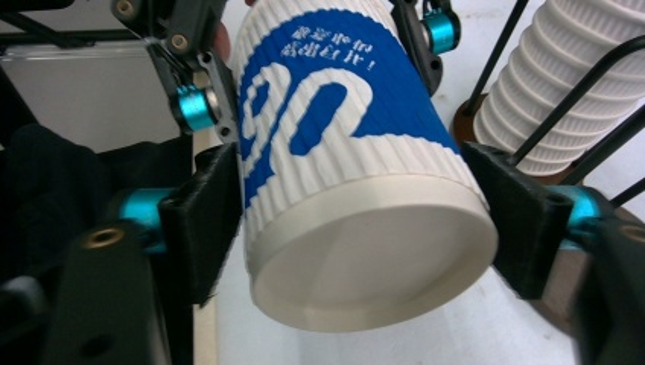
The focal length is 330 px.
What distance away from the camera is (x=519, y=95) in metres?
0.21

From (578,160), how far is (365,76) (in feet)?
0.82

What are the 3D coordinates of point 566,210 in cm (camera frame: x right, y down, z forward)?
(5.2, 0.6, 6.9)

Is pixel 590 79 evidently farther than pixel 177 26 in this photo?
Yes

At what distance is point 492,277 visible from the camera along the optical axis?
21.2 centimetres

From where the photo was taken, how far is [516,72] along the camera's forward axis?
21.2 cm

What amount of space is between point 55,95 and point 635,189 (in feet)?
5.05

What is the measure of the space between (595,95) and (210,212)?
0.697ft

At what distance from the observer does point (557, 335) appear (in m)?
0.19

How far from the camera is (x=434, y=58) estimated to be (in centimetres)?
13.0

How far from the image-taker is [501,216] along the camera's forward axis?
0.276 feet

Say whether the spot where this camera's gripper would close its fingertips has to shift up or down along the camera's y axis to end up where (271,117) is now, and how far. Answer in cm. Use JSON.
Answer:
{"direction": "up", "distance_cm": 2.4}

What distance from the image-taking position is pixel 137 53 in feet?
4.32

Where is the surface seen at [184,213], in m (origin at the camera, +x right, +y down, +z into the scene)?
(-0.029, 0.007, 0.071)

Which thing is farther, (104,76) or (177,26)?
(104,76)

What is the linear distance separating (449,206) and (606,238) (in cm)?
3.1

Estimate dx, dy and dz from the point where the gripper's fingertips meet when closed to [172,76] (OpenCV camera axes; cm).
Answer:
(-6.7, -5.0, 1.5)

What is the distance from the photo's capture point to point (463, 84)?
31.6 cm

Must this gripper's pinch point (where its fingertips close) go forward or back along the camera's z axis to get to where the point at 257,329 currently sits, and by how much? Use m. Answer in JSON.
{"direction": "forward", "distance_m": 0.077}

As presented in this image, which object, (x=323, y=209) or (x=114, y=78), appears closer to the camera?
(x=323, y=209)

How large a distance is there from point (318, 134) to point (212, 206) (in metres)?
0.03

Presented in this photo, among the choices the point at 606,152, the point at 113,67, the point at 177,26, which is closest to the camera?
the point at 177,26

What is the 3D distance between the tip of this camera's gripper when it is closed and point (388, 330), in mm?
115

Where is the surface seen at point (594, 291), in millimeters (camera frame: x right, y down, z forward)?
(54, 21, 64)

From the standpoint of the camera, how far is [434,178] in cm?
6.6

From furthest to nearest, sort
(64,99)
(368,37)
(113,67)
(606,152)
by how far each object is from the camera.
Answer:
(113,67) > (64,99) > (606,152) > (368,37)

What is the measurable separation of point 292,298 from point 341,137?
48mm
